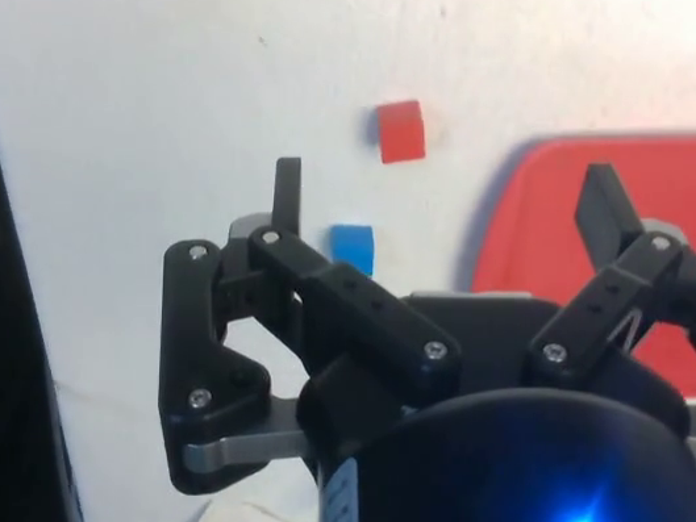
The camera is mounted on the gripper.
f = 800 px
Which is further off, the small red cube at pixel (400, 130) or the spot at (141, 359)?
the spot at (141, 359)
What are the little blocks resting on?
They are resting on a white surface.
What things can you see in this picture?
I can see a black gripper, a red cube, a blue cube and part of a red tray-like object on a white surface.
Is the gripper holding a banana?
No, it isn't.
